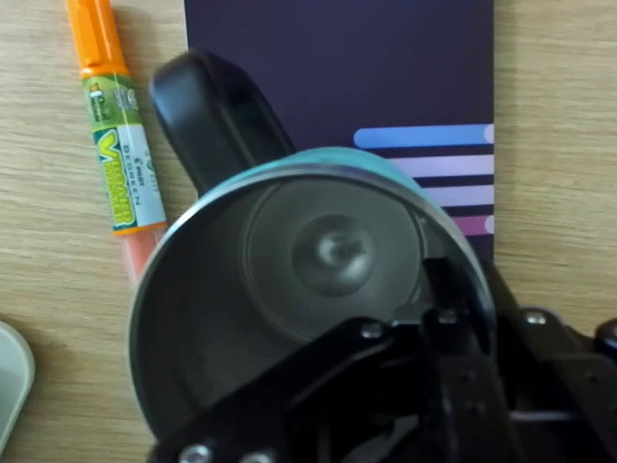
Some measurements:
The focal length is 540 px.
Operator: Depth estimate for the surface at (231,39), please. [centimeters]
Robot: It's 23.4 centimeters away.
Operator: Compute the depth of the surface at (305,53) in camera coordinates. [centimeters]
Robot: Close to 23.4 centimeters.
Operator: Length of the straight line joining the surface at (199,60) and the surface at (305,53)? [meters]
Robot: Just about 0.076 meters.
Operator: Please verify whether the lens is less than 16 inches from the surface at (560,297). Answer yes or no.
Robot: yes
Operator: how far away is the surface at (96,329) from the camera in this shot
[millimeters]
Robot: Looks like 268 millimeters.
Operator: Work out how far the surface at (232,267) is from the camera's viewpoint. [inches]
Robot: About 7.5 inches.
